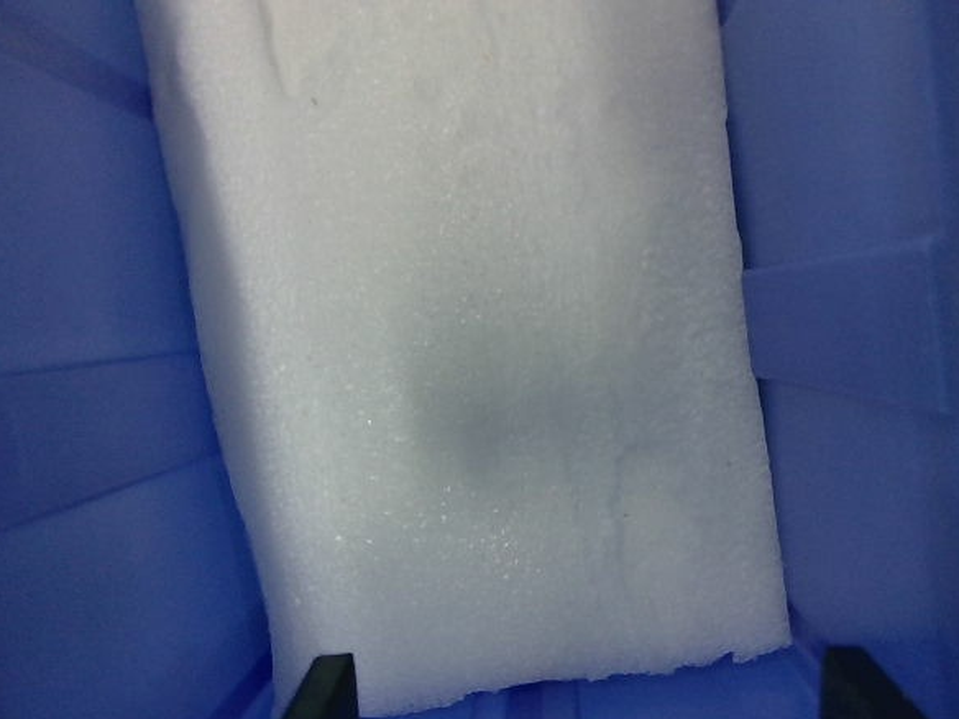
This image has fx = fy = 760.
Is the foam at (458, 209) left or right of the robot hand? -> Left.
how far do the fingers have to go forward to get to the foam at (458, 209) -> About 0.082 meters, forward only.
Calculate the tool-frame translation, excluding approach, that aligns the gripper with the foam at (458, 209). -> You'd move 0.033 meters to the left and 0.106 meters up.
